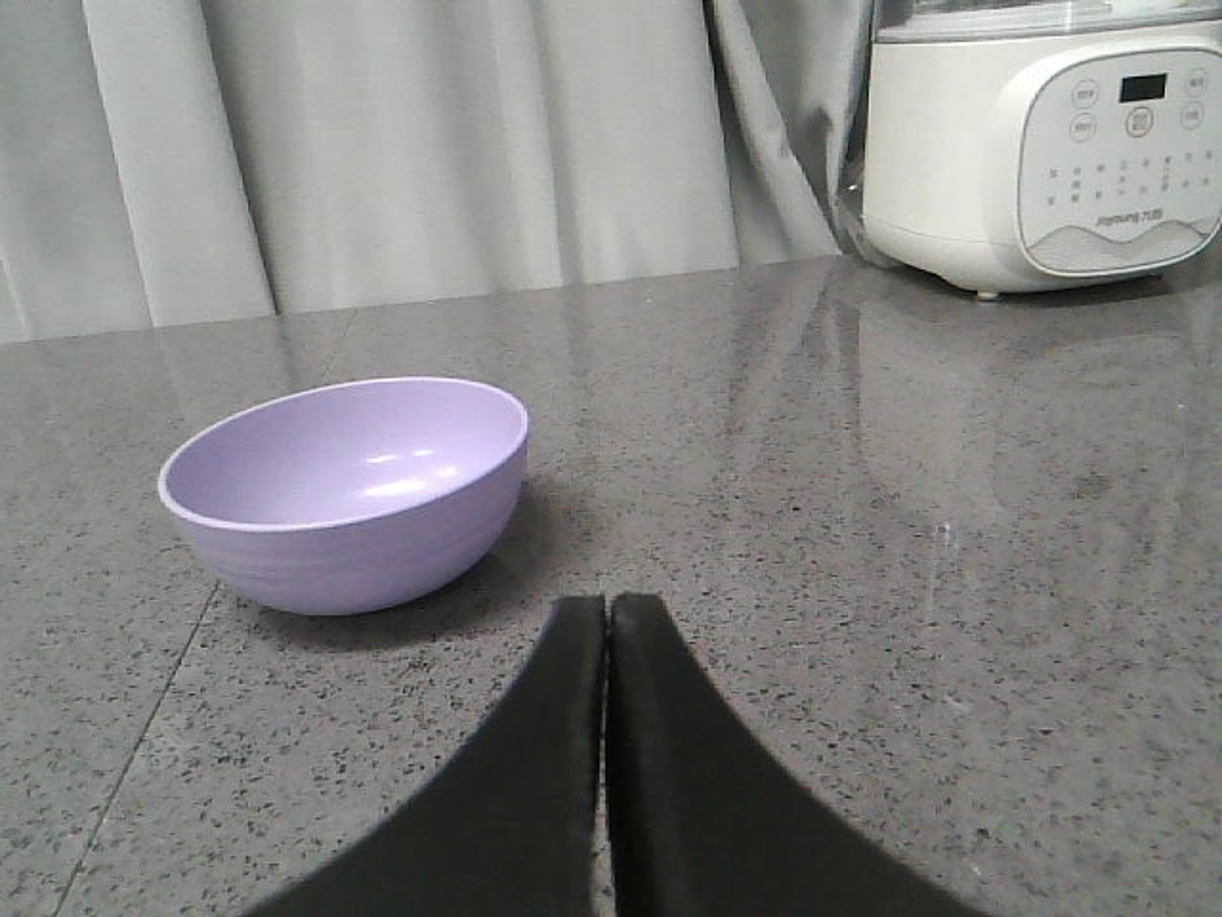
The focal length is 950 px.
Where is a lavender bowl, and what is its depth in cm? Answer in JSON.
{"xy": [337, 497], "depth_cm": 40.2}
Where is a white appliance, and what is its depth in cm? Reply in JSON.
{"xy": [1045, 134], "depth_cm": 57.0}
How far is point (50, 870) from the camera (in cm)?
25.4
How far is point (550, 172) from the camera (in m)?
0.77
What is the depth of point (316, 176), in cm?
74.9
